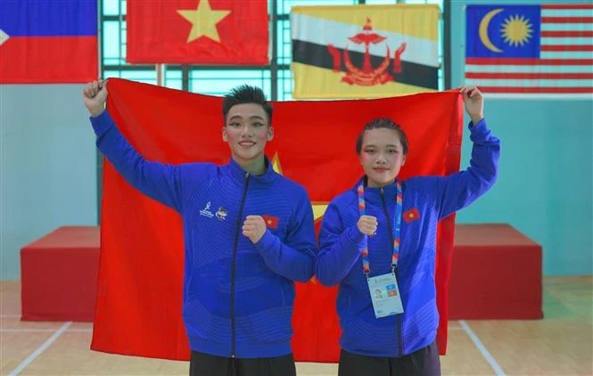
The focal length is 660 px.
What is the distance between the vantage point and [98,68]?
5.48 metres

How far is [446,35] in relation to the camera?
295 inches

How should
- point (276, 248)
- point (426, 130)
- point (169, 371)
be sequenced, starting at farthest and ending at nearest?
point (169, 371) > point (426, 130) > point (276, 248)

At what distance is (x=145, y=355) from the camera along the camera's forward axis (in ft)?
9.86

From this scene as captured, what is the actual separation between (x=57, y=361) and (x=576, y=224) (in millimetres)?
5724

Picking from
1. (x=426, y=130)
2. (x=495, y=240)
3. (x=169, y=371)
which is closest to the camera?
(x=426, y=130)

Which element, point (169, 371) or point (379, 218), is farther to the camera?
point (169, 371)

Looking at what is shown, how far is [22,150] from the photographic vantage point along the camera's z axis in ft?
24.3

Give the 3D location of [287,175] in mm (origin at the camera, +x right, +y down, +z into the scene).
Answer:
(-42, -62, 3137)

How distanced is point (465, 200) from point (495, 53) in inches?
164

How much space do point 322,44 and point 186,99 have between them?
3397 millimetres

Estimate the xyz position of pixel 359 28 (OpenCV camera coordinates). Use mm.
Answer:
(592, -1489, 6160)

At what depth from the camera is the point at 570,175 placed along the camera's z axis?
7.47 m

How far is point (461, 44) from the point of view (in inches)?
293

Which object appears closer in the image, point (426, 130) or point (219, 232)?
point (219, 232)

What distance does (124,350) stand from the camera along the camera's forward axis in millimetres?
2988

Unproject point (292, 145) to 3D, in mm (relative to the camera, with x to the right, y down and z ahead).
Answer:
(-21, -200, 3107)

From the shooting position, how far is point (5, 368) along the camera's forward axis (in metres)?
4.36

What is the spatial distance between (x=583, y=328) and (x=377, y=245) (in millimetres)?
3647

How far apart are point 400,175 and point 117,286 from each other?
1379 millimetres

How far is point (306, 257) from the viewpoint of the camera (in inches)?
89.0

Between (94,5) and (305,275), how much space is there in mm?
4042
